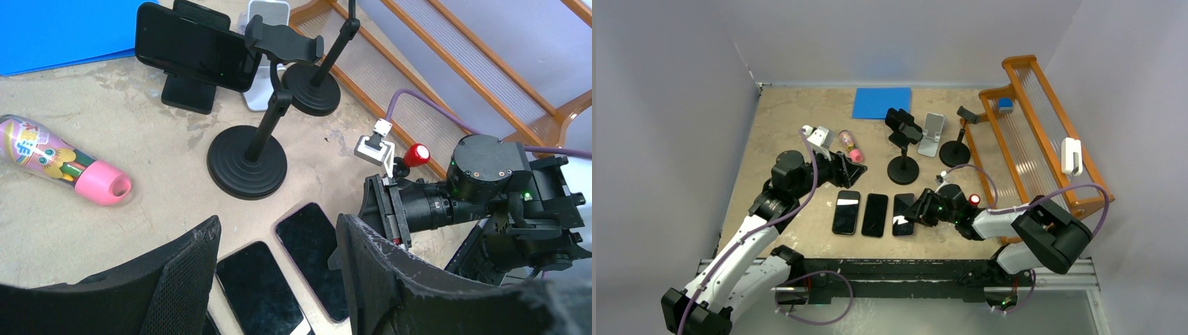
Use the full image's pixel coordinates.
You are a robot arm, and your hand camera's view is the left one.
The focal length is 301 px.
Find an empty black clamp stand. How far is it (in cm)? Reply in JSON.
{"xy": [248, 164], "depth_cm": 40.7}
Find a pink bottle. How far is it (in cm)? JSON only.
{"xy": [63, 164], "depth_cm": 29.7}
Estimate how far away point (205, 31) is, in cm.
36.1
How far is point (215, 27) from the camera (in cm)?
36.1
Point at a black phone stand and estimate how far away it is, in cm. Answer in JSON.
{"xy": [188, 94], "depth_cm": 42.7}
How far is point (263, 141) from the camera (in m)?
0.370
